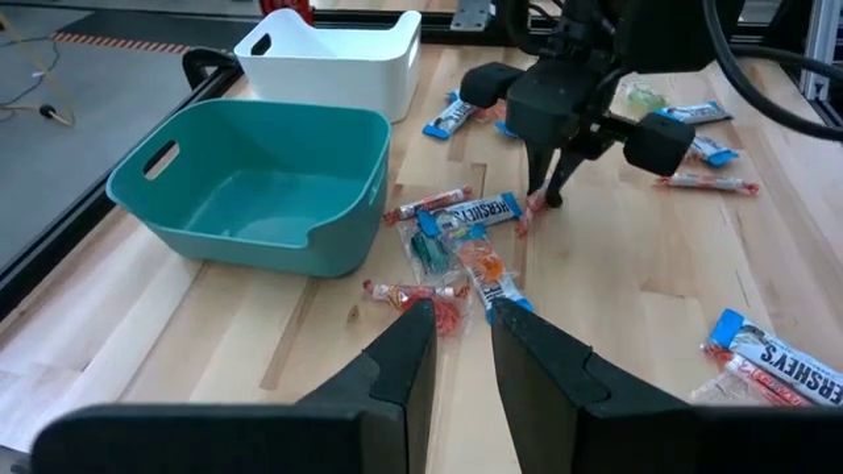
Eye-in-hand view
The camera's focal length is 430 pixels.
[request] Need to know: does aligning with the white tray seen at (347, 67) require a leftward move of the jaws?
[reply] yes
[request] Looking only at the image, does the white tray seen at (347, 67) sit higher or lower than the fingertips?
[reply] higher
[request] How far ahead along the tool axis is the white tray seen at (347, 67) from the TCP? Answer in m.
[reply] about 0.380 metres
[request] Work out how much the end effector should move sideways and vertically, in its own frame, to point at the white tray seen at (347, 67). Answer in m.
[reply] 0.093 metres to the left, 0.074 metres up
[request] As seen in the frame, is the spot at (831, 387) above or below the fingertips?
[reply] below
